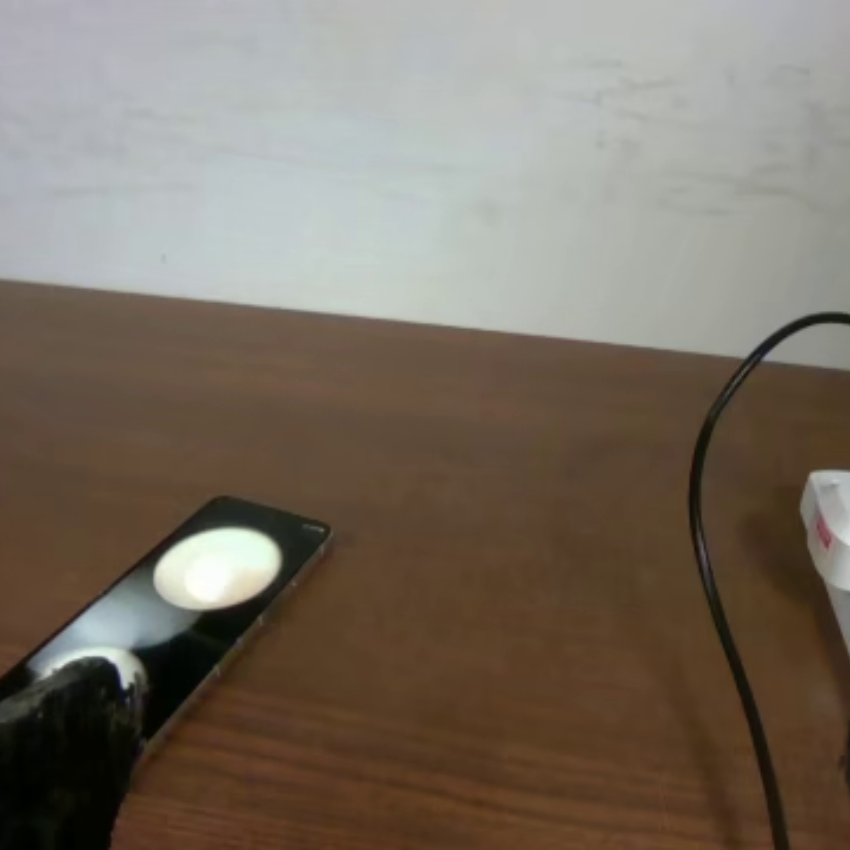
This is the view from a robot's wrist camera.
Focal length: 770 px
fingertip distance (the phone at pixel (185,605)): 27.7 cm
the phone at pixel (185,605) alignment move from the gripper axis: 13.8 cm left and 13.8 cm down
